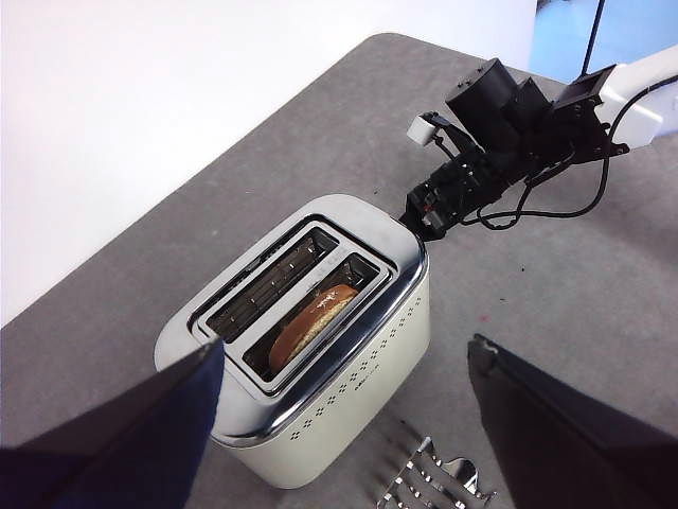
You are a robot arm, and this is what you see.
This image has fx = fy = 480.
To line the gripper up with the rack seen at 434,483 in its own frame, it must move 31.4 centimetres down.
Seen from the camera, the toaster seen at 308,351 lies at a depth of 39.3 centimetres.
In the photo, the rack seen at 434,483 is found to the right of the gripper.
Relative to the end effector, the toaster seen at 308,351 falls on the left.
